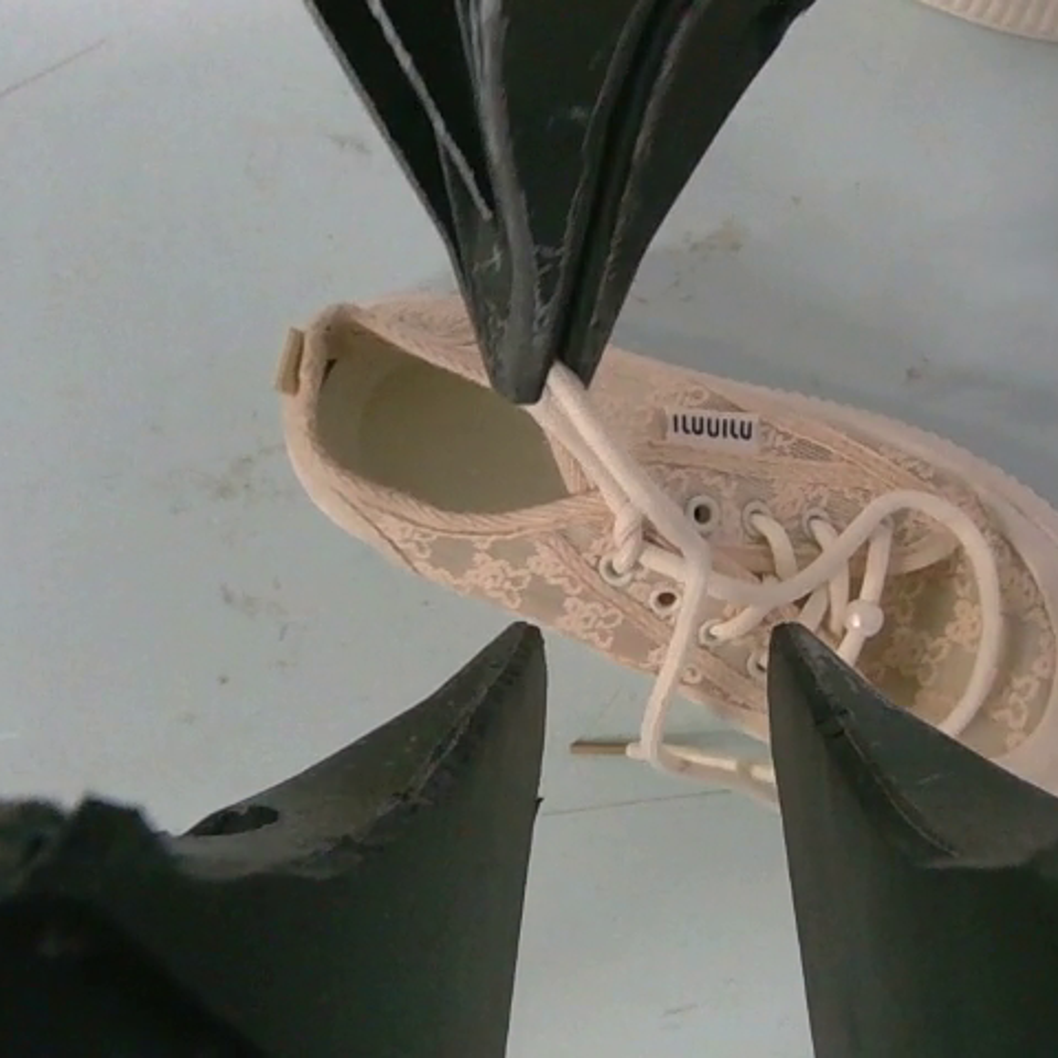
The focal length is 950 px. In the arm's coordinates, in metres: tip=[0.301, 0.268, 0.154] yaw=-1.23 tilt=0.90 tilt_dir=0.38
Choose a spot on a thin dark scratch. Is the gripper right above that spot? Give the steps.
Thin dark scratch: at (67, 60)
Going straight down, the gripper lands at: (675, 610)
Gap right in the image: about -0.198 m
Gap up in the image: about 0.176 m
Image right, in the arm's axes = (cos(yaw), sin(yaw)) = (cos(-1.23), sin(-1.23)) = (0.334, -0.942)
Image up, in the arm's axes = (-sin(yaw), cos(yaw)) = (0.942, 0.334)
Move = gap right * image right + gap up * image up = -0.198 * (0.334, -0.942) + 0.176 * (0.942, 0.334) = (0.100, 0.245) m
New position = tip + move = (0.301, 0.268) + (0.100, 0.245) = (0.401, 0.513) m
Length of the move = sqrt(0.100^2 + 0.245^2) = 0.265 m
Lined up (within 0.02 m)? 0.265 >= 0.02, so no
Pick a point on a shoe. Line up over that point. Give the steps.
Shoe: at (618, 474)
Going straight down, the gripper lands at: (675, 610)
Gap right in the image: about -0.007 m
Gap up in the image: about 0.029 m
Image right, in the arm's axes = (cos(yaw), sin(yaw)) = (cos(-1.23), sin(-1.23)) = (0.334, -0.942)
Image up, in the arm's axes = (-sin(yaw), cos(yaw)) = (0.942, 0.334)
Move = gap right * image right + gap up * image up = -0.007 * (0.334, -0.942) + 0.029 * (0.942, 0.334) = (0.025, 0.016) m
New position = tip + move = (0.301, 0.268) + (0.025, 0.016) = (0.326, 0.284) m
Length of the move = sqrt(0.025^2 + 0.016^2) = 0.030 m
Already lined up (within 0.02 m)? 0.030 >= 0.02, so no
